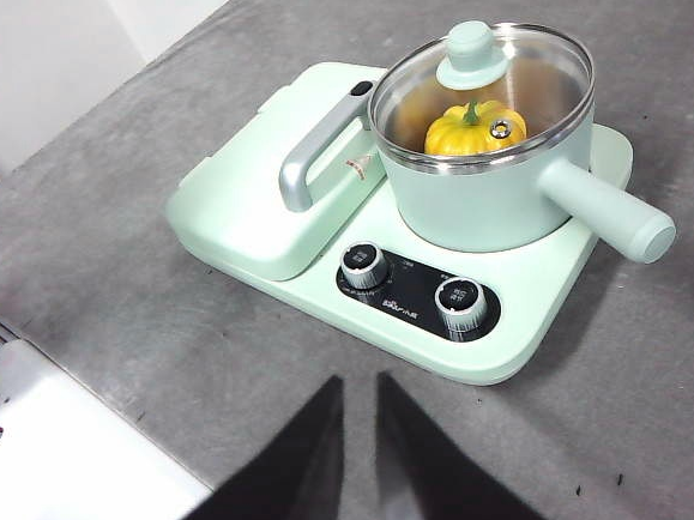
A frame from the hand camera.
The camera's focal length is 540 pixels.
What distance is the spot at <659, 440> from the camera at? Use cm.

I'd estimate 33 centimetres.

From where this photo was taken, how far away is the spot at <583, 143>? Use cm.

It's roughly 36 centimetres from the lens.

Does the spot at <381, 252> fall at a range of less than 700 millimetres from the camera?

Yes

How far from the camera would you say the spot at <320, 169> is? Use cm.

45 centimetres from the camera.

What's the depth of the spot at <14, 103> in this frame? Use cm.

The depth is 137 centimetres.

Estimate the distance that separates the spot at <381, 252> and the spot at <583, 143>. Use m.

Roughly 0.16 metres.

